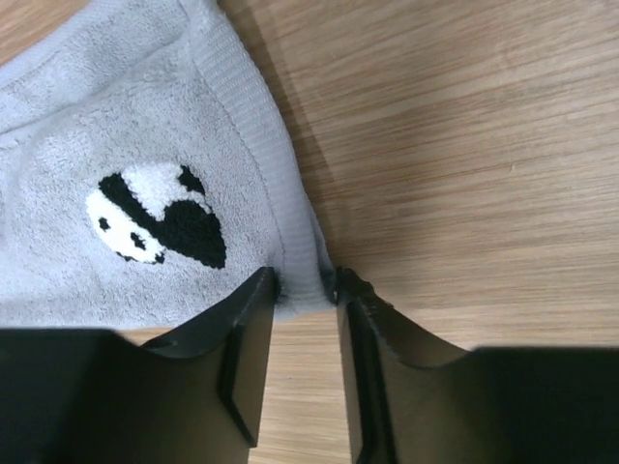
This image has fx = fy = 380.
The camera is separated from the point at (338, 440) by 8.1 in.
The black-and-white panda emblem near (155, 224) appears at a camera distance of 6.1 in.
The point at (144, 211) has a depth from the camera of 6.1 in.
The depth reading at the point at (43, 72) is 5.7 in.
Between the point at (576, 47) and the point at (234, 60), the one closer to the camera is the point at (576, 47).
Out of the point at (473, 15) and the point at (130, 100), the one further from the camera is the point at (130, 100).
